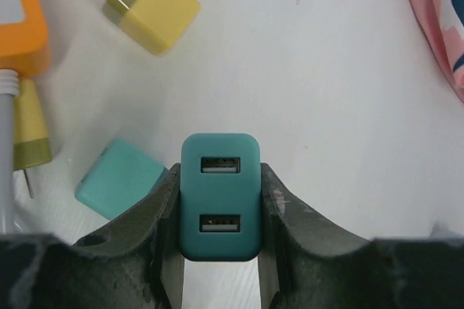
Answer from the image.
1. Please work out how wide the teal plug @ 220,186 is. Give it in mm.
25 millimeters wide.
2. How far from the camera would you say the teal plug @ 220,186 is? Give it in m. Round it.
It's roughly 0.11 meters from the lens.
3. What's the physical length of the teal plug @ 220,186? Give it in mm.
39 millimeters.
